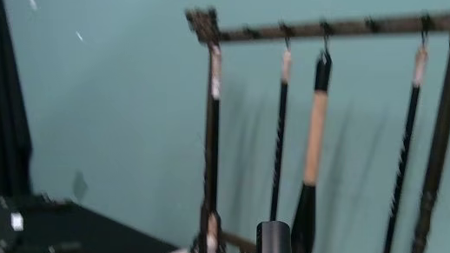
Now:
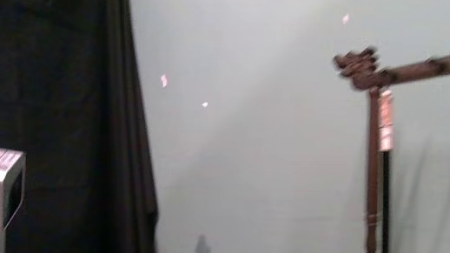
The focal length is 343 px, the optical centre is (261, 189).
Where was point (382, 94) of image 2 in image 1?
[215, 50]
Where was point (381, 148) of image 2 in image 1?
[213, 96]
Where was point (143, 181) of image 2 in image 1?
[12, 112]
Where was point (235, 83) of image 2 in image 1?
[110, 18]
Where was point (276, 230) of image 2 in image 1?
[148, 166]
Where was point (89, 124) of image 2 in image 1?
out of view
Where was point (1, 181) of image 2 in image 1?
out of view
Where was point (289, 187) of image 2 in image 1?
[159, 127]
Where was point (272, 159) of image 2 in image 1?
[145, 99]
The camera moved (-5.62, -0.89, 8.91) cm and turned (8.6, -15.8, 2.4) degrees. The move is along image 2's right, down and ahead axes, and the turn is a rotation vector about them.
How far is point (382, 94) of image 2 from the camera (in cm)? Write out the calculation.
Same point in image 1: (215, 50)
Lens distortion: small
Without the rotation = (215, 50) rotated by (-8.6, 15.8, -2.4) degrees = (306, 107)
Shift in x = 306 - 382 = -76 px
Pixels from centre = 306 - 261 = 45 px
Depth = (focal length × move right - pixels from centre × move ahead) / shift = (343 × (-5.62) - 45 × 8.91) / (-76) = (-1927.66 - 400.95) / (-76) = -2328.61 / (-76) = 30.6 cm
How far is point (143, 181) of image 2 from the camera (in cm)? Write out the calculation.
Same point in image 1: (12, 112)
Lens distortion: small
Without the rotation = (12, 112) rotated by (-8.6, 15.8, -2.4) degrees = (137, 179)
Shift in x = 137 - 143 = -6 px, too small to triangulate
Depth ≈ 95.4 cm
